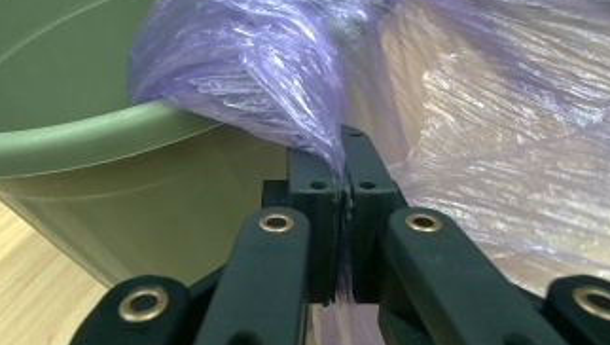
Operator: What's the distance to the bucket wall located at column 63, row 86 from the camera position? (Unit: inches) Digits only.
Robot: 9.7
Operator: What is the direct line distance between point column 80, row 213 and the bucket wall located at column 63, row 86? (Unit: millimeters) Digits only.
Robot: 151
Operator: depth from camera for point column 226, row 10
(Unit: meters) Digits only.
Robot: 0.115
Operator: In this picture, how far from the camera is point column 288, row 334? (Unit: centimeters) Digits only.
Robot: 5.1
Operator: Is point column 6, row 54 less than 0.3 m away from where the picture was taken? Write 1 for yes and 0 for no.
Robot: 1
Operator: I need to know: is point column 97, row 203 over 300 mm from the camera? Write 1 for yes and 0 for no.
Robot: 0
